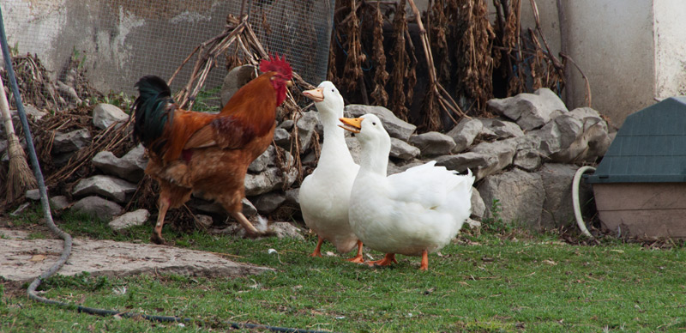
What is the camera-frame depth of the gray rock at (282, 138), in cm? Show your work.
Opposite edges: (282, 128), (282, 147)
Real size parallel to the image plane ~ 21.9 cm
Apparent size = 147 - 128 = 19 px
Focal length ~ 1270 px
Depth = focal length * real size / apparent size = 1270 * 21.9 / 19 = 1463.8 cm
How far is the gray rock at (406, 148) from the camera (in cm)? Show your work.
Opposite edges: (391, 146), (420, 154)
Real size parallel to the image plane ~ 36.2 cm
Apparent size = sqrt((420 - 391)**2 + (154 - 146)**2) = 30 px
Depth = focal length * real size / apparent size = 1270 * 36.2 / 30 = 1532.5 cm
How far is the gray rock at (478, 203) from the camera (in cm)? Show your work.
Opposite edges: (476, 188), (475, 219)
Real size parallel to the image plane ~ 37.9 cm
Apparent size = sqrt((476 - 475)**2 + (219 - 188)**2) = 31 px
Depth = focal length * real size / apparent size = 1270 * 37.9 / 31 = 1552.7 cm
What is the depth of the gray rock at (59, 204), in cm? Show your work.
Opposite edges: (49, 202), (69, 202)
Real size parallel to the image plane ~ 21.5 cm
Apparent size = 69 - 49 = 20 px
Depth = focal length * real size / apparent size = 1270 * 21.5 / 20 = 1365.2 cm
